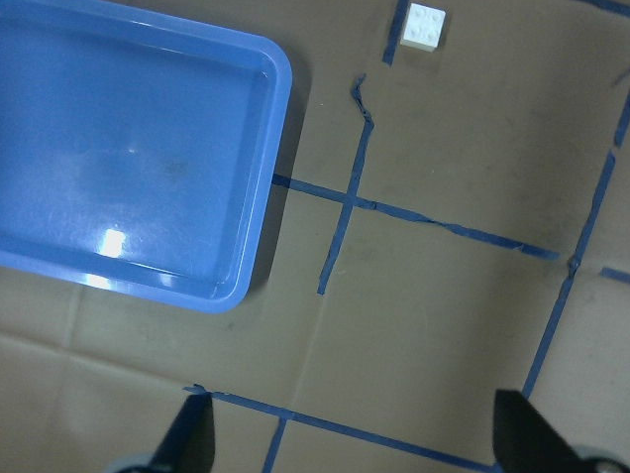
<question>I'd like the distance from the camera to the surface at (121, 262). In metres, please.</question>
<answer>Close to 0.480 metres.</answer>
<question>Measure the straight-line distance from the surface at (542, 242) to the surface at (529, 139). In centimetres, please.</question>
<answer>That's roughly 10.4 centimetres.</answer>
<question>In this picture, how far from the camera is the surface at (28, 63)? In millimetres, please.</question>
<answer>Roughly 454 millimetres from the viewpoint.</answer>
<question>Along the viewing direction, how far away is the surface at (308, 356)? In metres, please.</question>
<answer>0.489 metres.</answer>
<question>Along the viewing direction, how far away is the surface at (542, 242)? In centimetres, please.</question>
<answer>I'd estimate 46.4 centimetres.</answer>
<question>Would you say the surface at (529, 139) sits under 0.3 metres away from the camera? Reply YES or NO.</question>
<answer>NO.</answer>
